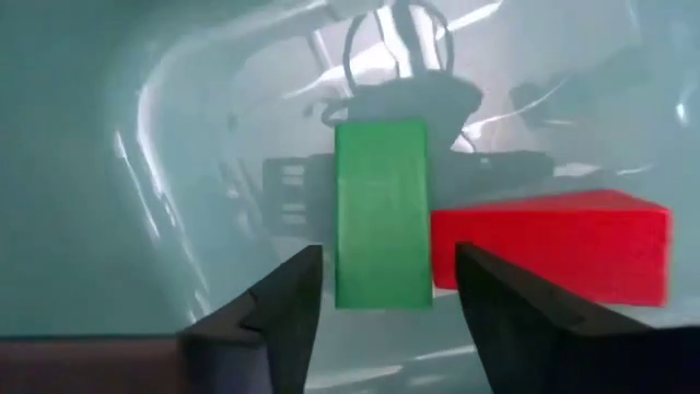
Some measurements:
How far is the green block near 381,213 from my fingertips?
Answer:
About 15mm.
